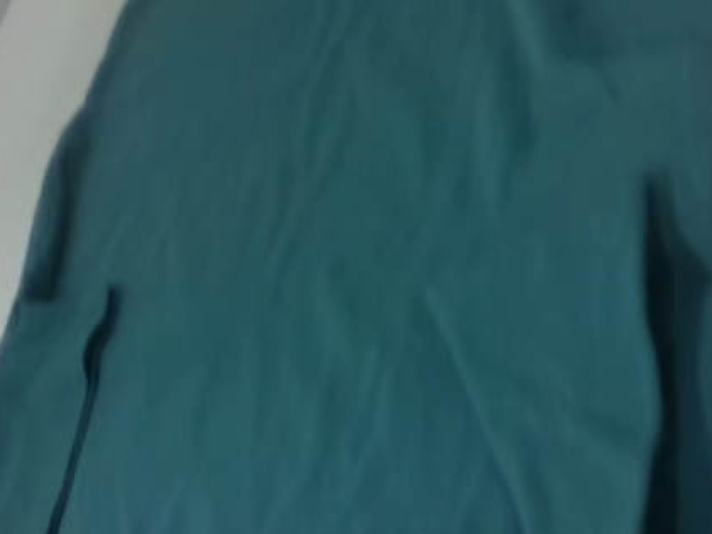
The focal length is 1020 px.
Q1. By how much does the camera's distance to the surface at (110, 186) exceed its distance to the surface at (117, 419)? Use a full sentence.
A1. The extra depth of the surface at (110, 186) over the surface at (117, 419) is 15.3 cm.

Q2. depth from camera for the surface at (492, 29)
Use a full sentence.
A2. Seen from the camera, the surface at (492, 29) lies at a depth of 41.0 cm.

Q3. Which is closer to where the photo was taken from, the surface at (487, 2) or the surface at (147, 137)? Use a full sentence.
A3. Measured from the camera, the closer of the surface at (487, 2) and the surface at (147, 137) is the surface at (487, 2).

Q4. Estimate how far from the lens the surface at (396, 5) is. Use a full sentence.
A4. From the viewpoint of this photo, the surface at (396, 5) is 47.6 cm away.

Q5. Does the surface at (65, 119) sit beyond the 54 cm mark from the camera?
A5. Yes

